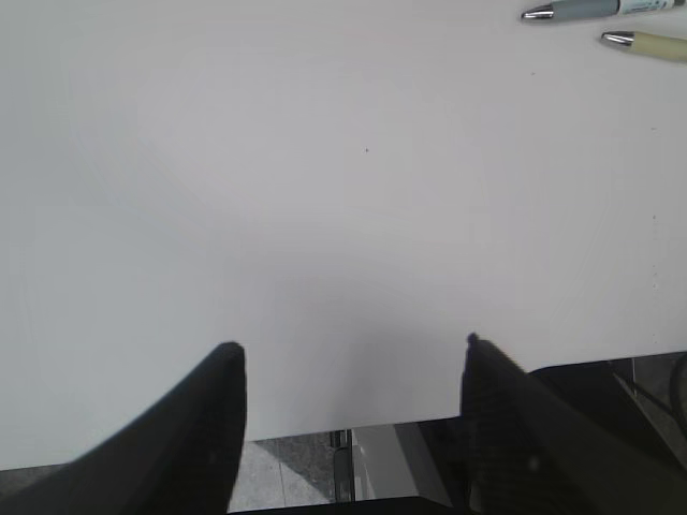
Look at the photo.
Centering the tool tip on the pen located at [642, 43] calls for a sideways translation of 17 cm to the right.
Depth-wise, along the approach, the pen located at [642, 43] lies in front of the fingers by 23 cm.
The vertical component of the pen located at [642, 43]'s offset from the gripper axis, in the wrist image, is 7 cm up.
